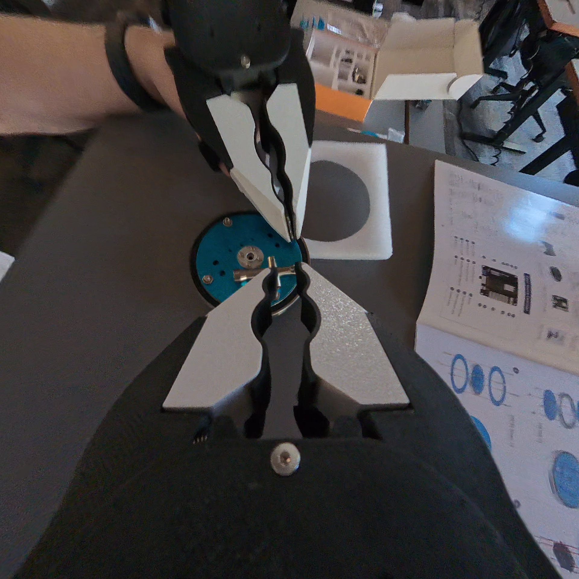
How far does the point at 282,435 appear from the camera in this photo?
6.84 inches

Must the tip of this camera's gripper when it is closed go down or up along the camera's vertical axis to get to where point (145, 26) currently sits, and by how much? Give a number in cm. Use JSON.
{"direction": "up", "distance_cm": 21.2}

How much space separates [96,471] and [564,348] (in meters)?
0.32

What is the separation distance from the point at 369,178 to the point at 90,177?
0.851 feet

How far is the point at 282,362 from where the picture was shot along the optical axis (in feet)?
0.62

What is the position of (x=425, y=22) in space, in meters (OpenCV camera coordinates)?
(0.510, -1.004, 0.912)

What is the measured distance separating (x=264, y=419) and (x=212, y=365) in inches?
4.81

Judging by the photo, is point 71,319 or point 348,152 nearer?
point 71,319

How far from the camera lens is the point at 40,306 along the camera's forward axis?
0.18 meters

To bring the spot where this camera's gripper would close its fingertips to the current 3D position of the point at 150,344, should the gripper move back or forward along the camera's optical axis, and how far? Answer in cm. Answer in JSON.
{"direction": "forward", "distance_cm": 2.9}

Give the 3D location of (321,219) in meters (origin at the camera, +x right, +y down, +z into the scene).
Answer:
(0.031, -0.069, 0.237)

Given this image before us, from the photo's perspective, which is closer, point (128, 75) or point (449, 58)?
point (128, 75)

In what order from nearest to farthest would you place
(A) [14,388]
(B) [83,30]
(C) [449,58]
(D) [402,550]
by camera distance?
(D) [402,550]
(A) [14,388]
(B) [83,30]
(C) [449,58]

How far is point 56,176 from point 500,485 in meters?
2.15

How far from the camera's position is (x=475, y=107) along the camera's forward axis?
2.27 meters

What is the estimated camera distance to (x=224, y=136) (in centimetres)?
15.6

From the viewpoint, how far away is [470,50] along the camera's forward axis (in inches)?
33.96

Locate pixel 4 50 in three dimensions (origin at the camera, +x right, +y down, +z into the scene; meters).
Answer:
(-0.252, -0.212, 0.215)

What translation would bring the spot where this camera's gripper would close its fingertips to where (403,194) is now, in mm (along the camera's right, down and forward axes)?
(124, -88, 108)

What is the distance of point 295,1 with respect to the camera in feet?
4.38

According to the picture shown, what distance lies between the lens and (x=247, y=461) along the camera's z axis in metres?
0.05

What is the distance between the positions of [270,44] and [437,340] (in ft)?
0.81

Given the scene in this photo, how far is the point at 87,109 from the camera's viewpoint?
0.24 meters

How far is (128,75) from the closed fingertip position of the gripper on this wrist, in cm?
22.5

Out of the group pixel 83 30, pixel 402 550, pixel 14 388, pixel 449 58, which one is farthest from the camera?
pixel 449 58

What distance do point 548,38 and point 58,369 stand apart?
275.4 cm

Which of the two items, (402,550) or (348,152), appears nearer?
(402,550)
